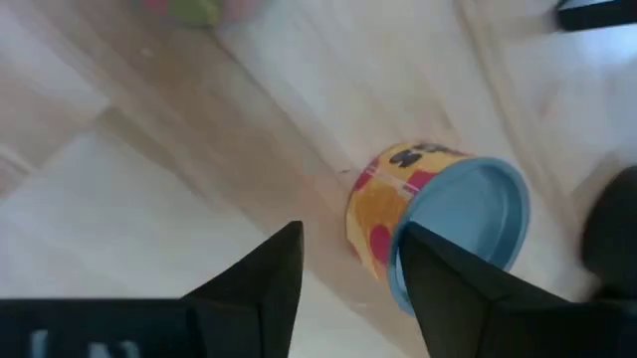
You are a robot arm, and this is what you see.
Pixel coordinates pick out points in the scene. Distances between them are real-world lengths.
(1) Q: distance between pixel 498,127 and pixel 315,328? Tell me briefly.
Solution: Close to 129 millimetres.
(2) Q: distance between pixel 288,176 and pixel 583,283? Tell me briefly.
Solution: Close to 252 millimetres.
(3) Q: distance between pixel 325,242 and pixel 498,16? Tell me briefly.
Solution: Close to 120 millimetres.
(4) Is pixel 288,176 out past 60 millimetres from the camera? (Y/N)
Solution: Y
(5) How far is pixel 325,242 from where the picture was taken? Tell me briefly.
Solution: I'd estimate 137 millimetres.
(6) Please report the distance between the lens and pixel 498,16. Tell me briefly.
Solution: Depth: 134 millimetres.
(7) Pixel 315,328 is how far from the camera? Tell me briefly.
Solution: It's 150 millimetres away.
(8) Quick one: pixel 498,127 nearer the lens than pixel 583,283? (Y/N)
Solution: Y
